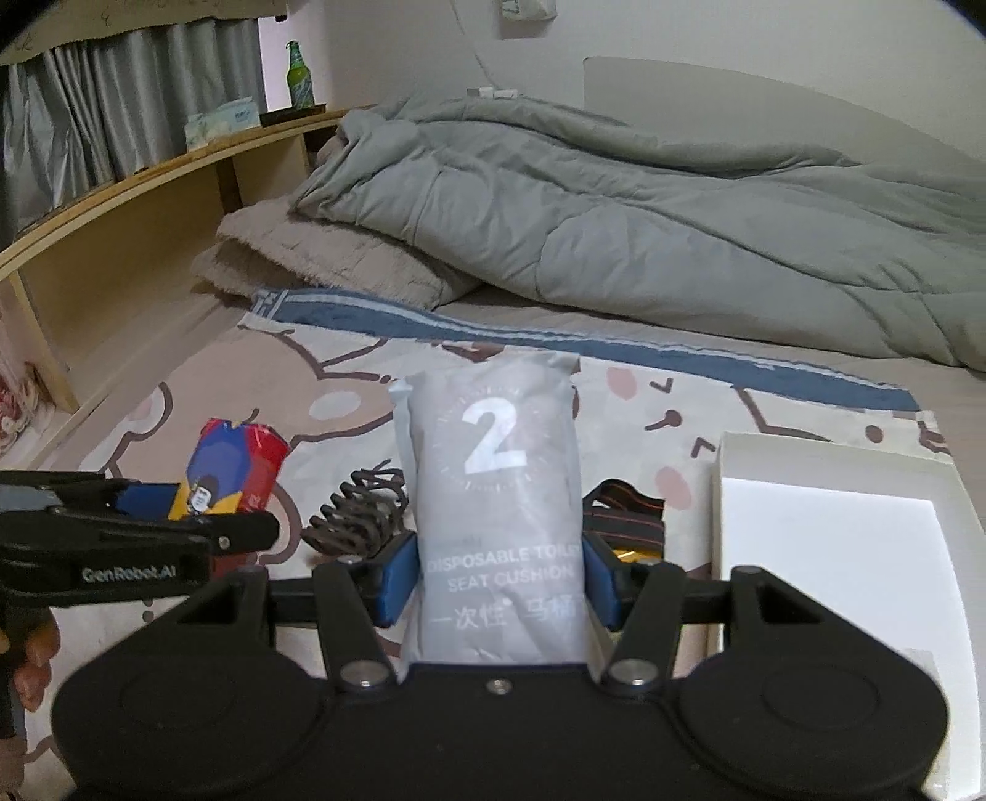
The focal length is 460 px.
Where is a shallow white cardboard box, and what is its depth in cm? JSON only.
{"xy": [878, 535], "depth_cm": 30.9}
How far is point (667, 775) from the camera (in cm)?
3.8
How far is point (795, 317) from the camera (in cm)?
53.8
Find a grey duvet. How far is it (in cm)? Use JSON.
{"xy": [806, 246], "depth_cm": 53.0}
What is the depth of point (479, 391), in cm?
14.9
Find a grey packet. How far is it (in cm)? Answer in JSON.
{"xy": [487, 446], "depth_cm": 14.0}
